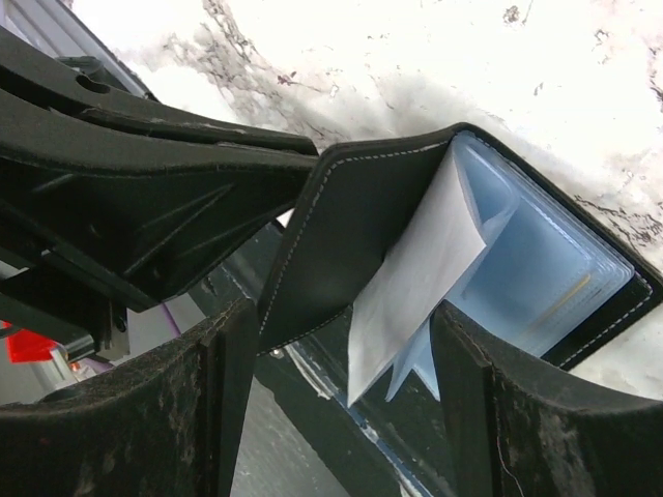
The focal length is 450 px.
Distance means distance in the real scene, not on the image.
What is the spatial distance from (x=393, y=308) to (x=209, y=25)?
19.6cm

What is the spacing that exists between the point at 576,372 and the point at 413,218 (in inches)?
3.28

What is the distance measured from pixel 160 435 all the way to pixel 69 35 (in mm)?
428

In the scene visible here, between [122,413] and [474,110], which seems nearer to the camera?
[122,413]

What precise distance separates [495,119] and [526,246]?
0.154 ft

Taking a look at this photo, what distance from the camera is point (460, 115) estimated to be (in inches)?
6.51

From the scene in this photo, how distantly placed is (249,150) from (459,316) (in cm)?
8.8

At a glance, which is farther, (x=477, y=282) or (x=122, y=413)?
(x=477, y=282)

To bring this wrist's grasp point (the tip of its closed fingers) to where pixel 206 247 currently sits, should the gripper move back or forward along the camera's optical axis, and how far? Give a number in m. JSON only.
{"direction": "forward", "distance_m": 0.023}

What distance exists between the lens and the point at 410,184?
6.07 inches

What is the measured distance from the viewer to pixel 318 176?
12.6 centimetres

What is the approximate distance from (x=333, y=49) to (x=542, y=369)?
0.541 ft

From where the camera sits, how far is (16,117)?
11.0cm

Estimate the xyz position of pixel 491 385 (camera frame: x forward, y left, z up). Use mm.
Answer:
(78, -29, -24)

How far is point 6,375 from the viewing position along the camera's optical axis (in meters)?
1.892

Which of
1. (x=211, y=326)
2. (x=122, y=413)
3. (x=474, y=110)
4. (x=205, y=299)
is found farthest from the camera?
(x=205, y=299)

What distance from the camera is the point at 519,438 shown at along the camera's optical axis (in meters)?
0.064

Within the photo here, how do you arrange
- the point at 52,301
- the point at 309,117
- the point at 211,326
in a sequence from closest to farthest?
the point at 211,326 → the point at 52,301 → the point at 309,117

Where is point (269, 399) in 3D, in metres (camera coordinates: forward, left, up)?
(0.328, 0.044, -0.109)

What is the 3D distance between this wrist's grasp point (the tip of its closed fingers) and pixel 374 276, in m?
0.046

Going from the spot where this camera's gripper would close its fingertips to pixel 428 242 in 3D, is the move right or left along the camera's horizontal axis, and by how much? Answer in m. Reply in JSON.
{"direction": "right", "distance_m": 0.029}

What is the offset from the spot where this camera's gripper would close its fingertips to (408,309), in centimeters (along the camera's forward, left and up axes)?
(0.5, -2.3, -0.1)

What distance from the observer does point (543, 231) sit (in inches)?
5.97

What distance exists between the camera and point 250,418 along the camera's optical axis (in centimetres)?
35.9

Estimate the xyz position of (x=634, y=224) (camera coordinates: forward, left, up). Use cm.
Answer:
(13.4, -9.5, 0.8)

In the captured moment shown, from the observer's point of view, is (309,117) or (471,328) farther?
(309,117)

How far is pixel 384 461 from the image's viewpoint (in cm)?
25.5
